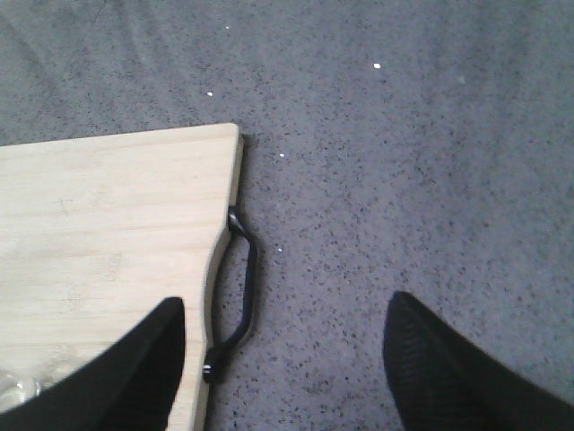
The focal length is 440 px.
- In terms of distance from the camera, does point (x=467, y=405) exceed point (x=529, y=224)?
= no
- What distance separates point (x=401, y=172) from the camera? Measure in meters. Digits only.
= 0.313
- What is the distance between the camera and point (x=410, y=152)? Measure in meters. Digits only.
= 0.323
